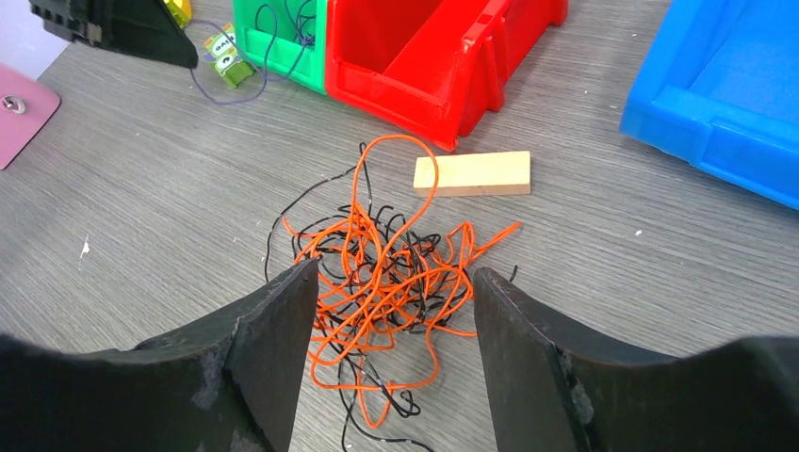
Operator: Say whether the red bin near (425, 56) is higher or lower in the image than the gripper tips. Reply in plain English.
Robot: The red bin near (425, 56) is higher in the image.
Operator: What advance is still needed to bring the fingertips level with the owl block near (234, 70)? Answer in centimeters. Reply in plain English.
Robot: Measured along the approach axis, the fingertips are short of the owl block near (234, 70) by 28 centimeters.
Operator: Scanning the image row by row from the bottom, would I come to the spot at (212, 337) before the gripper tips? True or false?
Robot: True.
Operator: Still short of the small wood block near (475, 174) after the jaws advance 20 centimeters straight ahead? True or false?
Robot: false
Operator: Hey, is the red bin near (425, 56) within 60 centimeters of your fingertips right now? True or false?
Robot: true
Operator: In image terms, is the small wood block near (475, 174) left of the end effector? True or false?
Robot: false
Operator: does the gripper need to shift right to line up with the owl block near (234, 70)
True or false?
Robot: false
